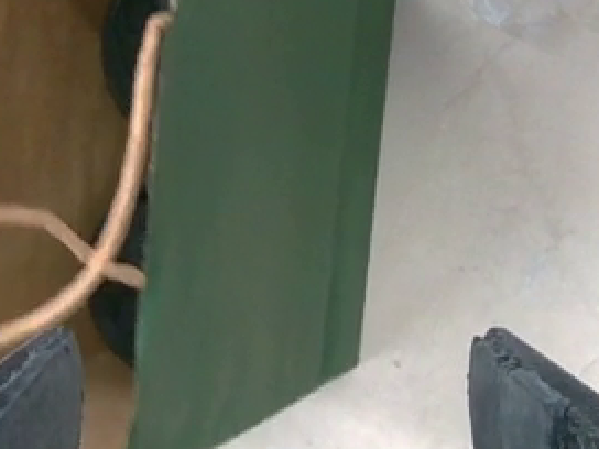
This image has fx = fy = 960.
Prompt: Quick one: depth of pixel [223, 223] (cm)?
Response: 31.0

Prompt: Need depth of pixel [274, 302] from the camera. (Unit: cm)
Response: 36.8

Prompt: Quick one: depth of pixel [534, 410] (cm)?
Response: 11.1

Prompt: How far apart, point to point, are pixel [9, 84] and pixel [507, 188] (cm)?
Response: 24.8

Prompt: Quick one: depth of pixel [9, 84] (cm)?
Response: 38.0

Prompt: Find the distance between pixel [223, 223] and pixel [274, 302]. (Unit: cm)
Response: 6.7

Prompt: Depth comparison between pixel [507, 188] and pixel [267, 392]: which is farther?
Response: pixel [507, 188]

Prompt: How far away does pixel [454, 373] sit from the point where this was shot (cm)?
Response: 49.6

